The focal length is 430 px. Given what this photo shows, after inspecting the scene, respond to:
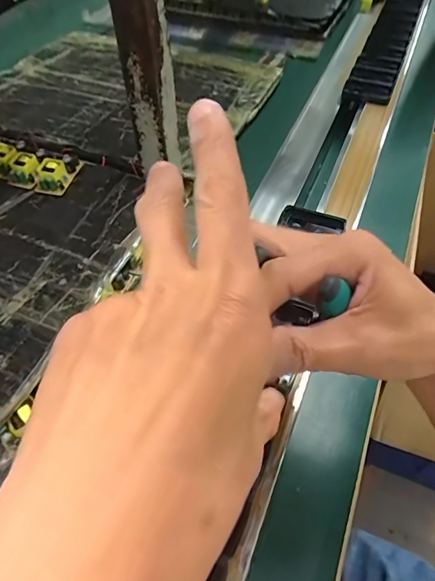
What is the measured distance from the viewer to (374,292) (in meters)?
0.211

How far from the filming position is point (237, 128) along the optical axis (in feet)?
2.200

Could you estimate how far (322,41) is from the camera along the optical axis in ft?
2.754

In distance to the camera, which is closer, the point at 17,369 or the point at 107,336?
the point at 107,336

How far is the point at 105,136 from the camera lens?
63.0 centimetres

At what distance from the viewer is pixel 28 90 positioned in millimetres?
714

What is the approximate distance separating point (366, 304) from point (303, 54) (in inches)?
30.44

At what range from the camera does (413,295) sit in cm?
21.8

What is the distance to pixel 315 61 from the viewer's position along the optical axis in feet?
2.799

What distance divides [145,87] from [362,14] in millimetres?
644

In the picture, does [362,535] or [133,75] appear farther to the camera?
[362,535]

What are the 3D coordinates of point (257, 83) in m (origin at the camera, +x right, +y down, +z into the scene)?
(0.068, -0.350, 0.723)

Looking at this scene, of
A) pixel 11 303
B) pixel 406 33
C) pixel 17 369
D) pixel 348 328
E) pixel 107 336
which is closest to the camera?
pixel 107 336

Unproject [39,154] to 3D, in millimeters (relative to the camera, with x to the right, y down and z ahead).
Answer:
(-223, -171, 535)

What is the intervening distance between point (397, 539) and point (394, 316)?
97.4cm

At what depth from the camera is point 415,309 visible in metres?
0.216

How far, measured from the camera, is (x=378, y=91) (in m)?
0.633

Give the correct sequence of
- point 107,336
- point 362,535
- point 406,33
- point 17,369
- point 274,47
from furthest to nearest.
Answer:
point 274,47 → point 406,33 → point 362,535 → point 17,369 → point 107,336

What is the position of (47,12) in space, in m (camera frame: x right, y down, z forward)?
(-0.391, -0.638, 0.979)

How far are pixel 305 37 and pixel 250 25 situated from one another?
0.393 feet

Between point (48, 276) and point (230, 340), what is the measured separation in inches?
14.50

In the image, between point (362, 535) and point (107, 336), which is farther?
point (362, 535)

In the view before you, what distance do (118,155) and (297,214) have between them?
284mm
